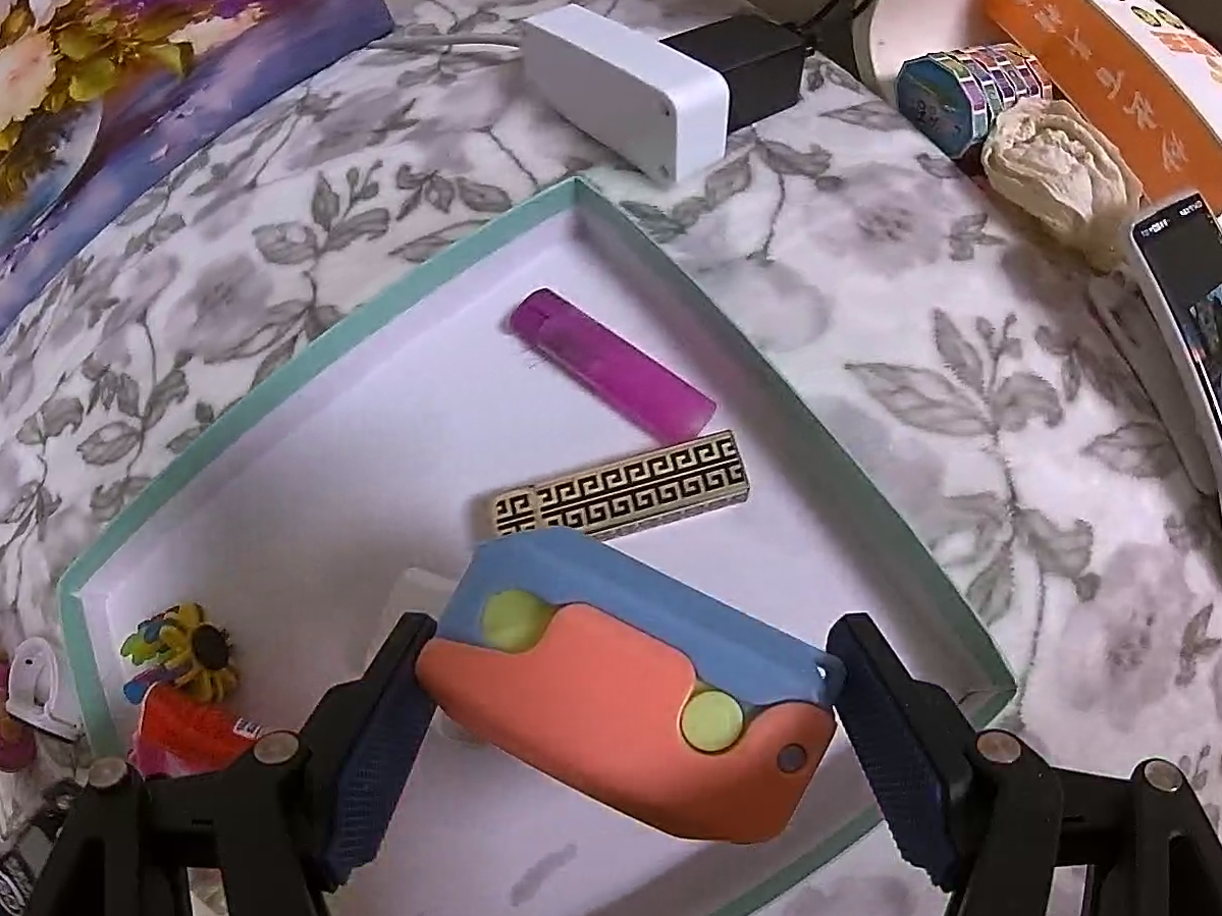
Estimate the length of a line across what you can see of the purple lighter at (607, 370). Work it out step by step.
Physical size ≈ 2.2 cm
Endpoints: (591, 393), (628, 342)
Apparent size = √((628 - 591)² + (393 - 342)²) = 63 px
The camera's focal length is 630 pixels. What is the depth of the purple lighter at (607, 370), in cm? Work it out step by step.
Distance = focal length · physical size / apparent size = 630 · 2.2 / 63 = 22.0 cm
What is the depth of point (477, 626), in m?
0.10
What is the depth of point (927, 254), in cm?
22.7
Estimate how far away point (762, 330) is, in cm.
22.2
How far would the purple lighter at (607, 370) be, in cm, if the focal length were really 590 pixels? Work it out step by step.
Distance = focal length · physical size / apparent size = 590 · 2.2 / 63 = 20.6 cm
